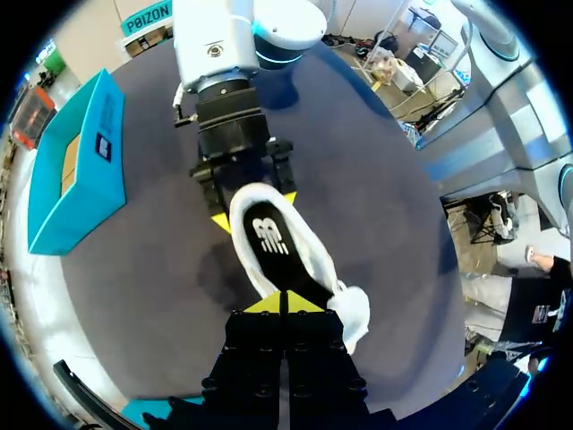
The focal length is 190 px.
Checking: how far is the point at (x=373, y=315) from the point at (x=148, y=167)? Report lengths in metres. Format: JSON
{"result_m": 0.516}
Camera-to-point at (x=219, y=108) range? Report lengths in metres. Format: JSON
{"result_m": 0.166}
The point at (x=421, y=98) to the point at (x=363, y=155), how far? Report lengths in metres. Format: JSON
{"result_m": 2.384}
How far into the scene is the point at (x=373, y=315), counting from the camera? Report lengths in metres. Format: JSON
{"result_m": 0.293}
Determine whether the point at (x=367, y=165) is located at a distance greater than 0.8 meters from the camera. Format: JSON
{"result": false}
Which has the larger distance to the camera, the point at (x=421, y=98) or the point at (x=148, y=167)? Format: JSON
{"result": "point at (x=421, y=98)"}
